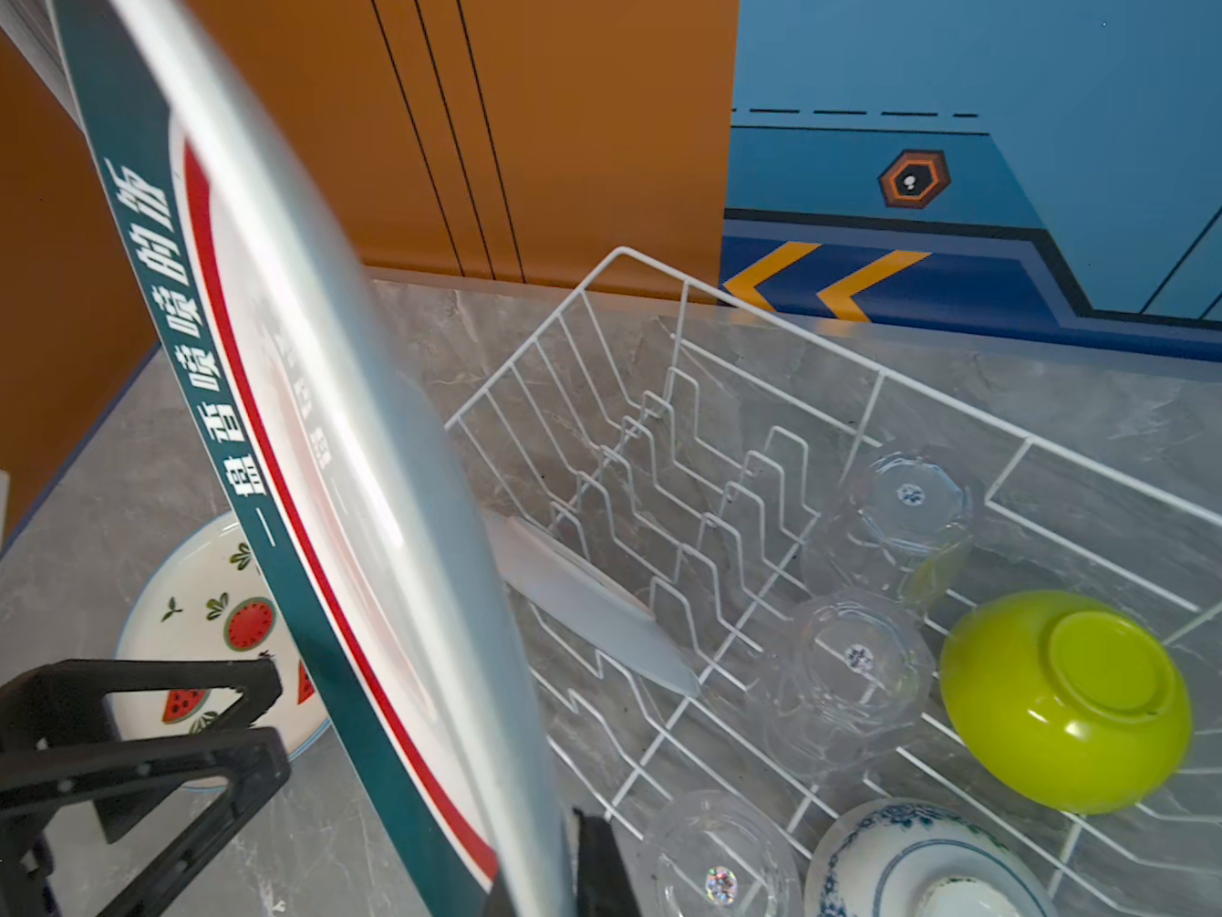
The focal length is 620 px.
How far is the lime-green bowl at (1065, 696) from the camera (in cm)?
29.5
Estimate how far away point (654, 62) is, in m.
0.444
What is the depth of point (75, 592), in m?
0.528
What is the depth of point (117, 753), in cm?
15.3
